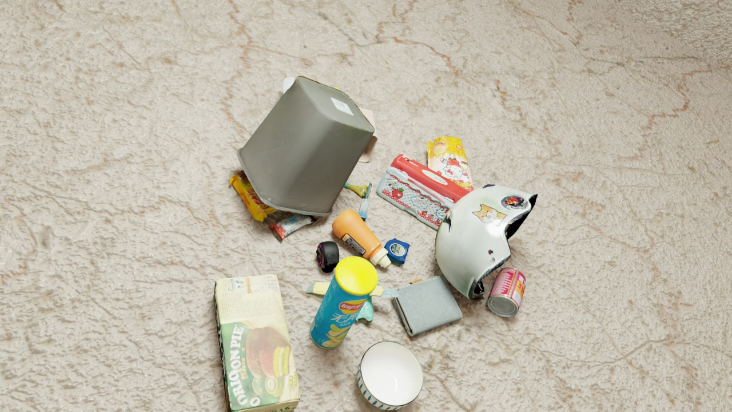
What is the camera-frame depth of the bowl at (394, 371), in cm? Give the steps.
Opposite edges: (390, 341), (390, 410)
Real size across the view ≈ 12.3 cm
Size in the image = 410 - 341 = 69 px
Focal length ≈ 520 px
Distance = focal length * real size / size in the image = 520 * 12.3 / 69 = 92.7 cm
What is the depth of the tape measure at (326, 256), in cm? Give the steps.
Opposite edges: (327, 241), (327, 272)
Real size across the view ≈ 6.4 cm
Size in the image = 272 - 241 = 31 px
Distance = focal length * real size / size in the image = 520 * 6.4 / 31 = 107.4 cm
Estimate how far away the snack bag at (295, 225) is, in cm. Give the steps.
Opposite edges: (276, 236), (312, 216)
Real size across the view ≈ 8.7 cm
Size in the image = sqrt((312 - 276)^2 + (236 - 216)^2) = 41 px
Distance = focal length * real size / size in the image = 520 * 8.7 / 41 = 110.3 cm
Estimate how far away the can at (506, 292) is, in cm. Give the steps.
Opposite edges: (515, 268), (499, 316)
Real size across the view ≈ 10.9 cm
Size in the image = sqrt((515 - 499)^2 + (316 - 268)^2) = 51 px
Distance = focal length * real size / size in the image = 520 * 10.9 / 51 = 111.1 cm
